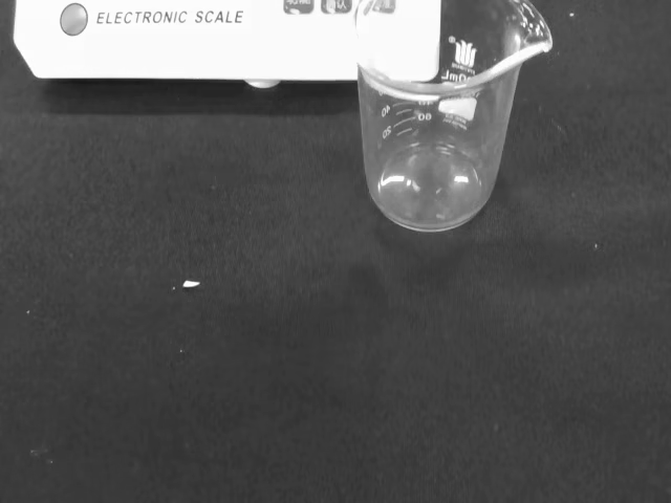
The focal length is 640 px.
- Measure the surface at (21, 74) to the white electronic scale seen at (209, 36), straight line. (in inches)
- The actual distance between the surface at (21, 74) and the white electronic scale seen at (209, 36) is close to 3.9 inches.
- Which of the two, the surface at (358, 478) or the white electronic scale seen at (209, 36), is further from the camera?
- When the surface at (358, 478) and the white electronic scale seen at (209, 36) are compared by camera distance, the farther is the white electronic scale seen at (209, 36).
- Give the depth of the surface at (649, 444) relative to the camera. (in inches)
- The distance between the lens and the surface at (649, 444) is 7.8 inches.
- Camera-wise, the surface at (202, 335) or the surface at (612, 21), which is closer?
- Looking at the surface at (202, 335) and the surface at (612, 21), the camera sits closer to the surface at (202, 335).
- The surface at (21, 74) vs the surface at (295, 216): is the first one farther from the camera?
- Yes
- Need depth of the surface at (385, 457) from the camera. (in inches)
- The camera is separated from the surface at (385, 457) by 7.9 inches.
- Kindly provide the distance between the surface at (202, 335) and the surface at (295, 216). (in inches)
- The segment joining the surface at (202, 335) and the surface at (295, 216) has a length of 2.3 inches.
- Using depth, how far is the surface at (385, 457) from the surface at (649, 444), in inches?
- distance from the surface at (385, 457) to the surface at (649, 444) is roughly 3.2 inches
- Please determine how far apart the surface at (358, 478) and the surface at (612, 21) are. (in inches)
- The distance separating the surface at (358, 478) and the surface at (612, 21) is roughly 9.1 inches.
